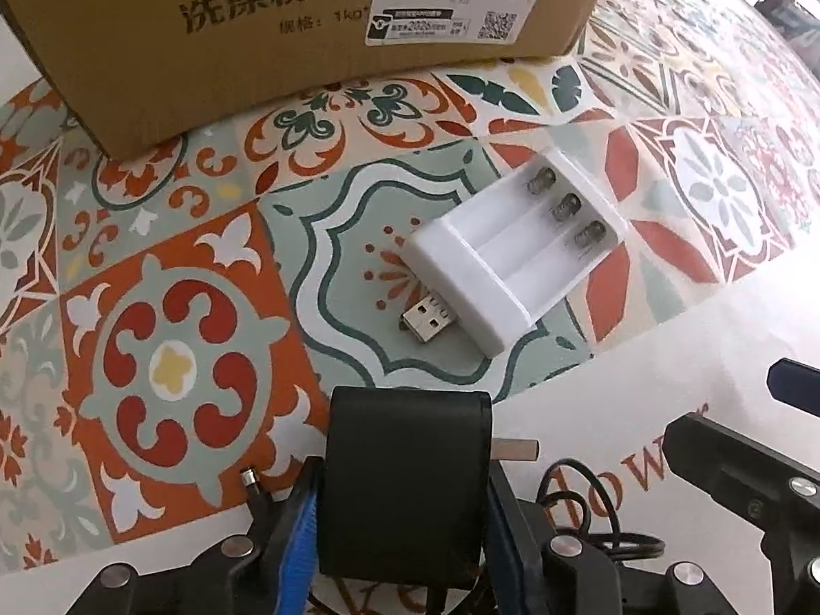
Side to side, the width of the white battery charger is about 47 mm.
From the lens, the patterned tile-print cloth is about 128 mm away.
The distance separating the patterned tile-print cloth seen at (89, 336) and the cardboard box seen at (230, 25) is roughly 124 mm.
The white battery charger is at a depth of 137 mm.
